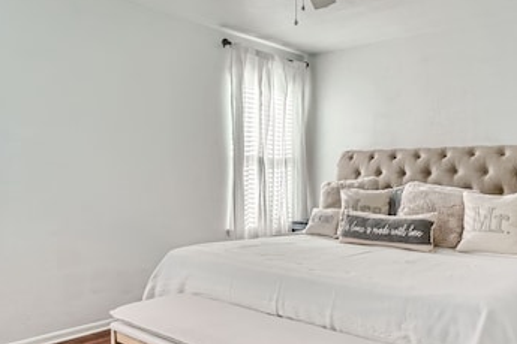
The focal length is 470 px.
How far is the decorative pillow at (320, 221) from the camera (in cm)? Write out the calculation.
Opposite edges: (307, 223), (339, 223)
Real size ≈ 25.5 cm
Size in pixels = 339 - 307 = 32 px
Depth = focal length · real size / size in pixels = 470 · 25.5 / 32 = 374.5 cm
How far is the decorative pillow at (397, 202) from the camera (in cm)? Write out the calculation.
Opposite edges: (398, 186), (393, 215)
Real size ≈ 23.8 cm
Size in pixels = √((398 - 393)² + (215 - 186)²) = 29 px
Depth = focal length · real size / size in pixels = 470 · 23.8 / 29 = 385.7 cm
